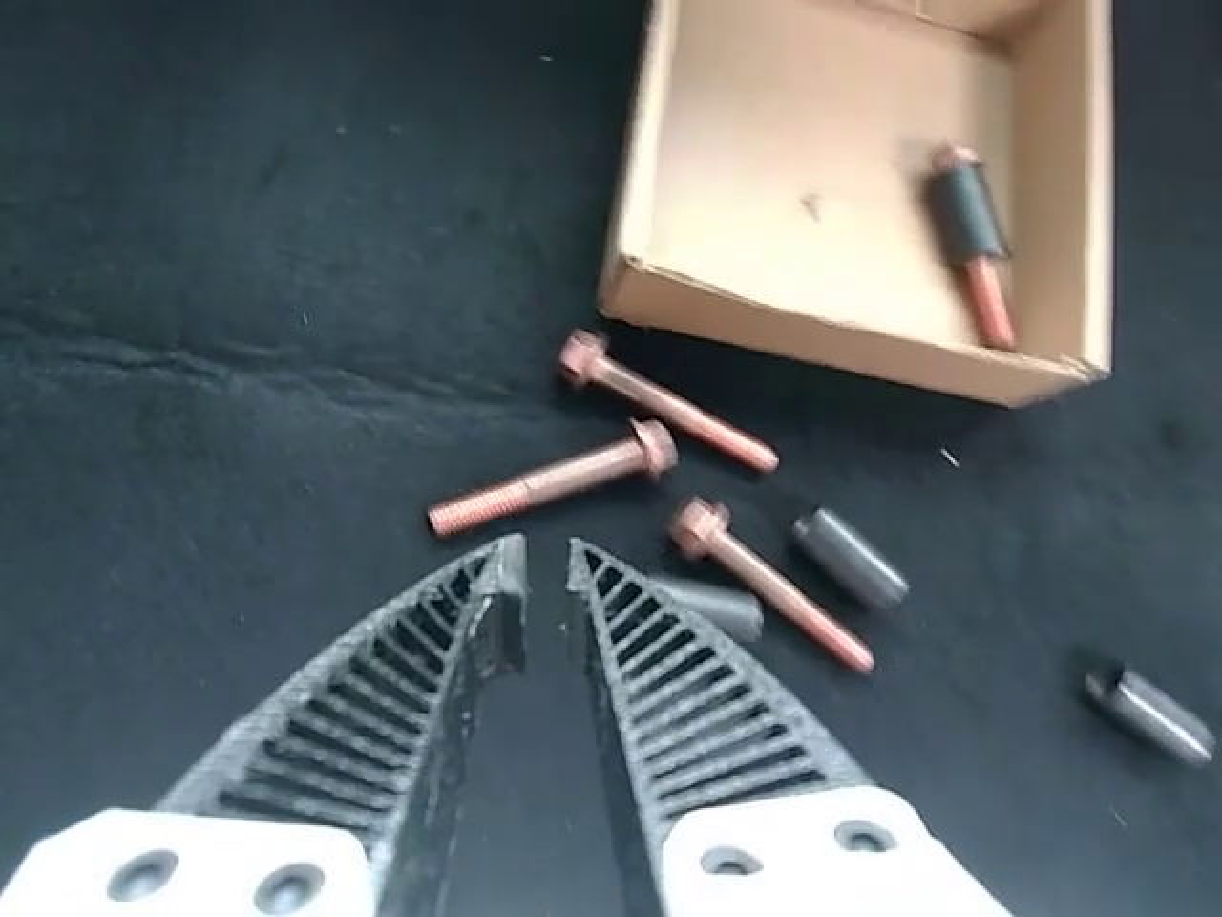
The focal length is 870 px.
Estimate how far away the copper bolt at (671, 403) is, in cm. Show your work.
Real span ≈ 7.4 cm
Opposite edges: (562, 349), (779, 457)
Span in pixels = √((779 - 562)² + (457 - 349)²) = 242 px
Distance from the camera = focal length × real span / span in pixels = 870 × 7.4 / 242 = 26.6 cm
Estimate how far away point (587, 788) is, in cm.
23.6
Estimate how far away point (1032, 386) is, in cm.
26.0
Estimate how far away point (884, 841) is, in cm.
8.1
